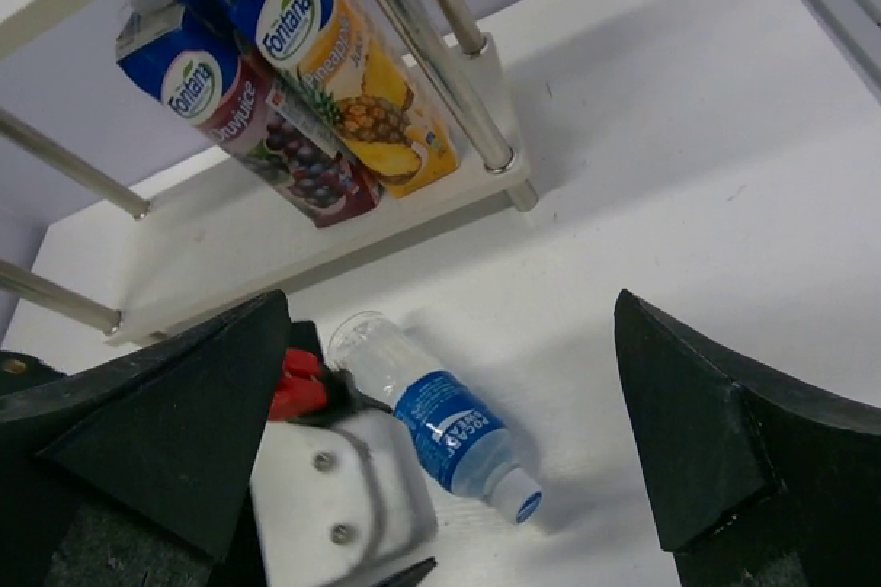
The bottle at (x=461, y=440): still ahead of the fingertips after they advance 4 cm in the direction they face? Yes or no?
yes
From the wrist camera view, how far is the white cap at (x=516, y=494) from the fingertips (cm)? Answer in a sentence.
The gap is 26.6 cm.
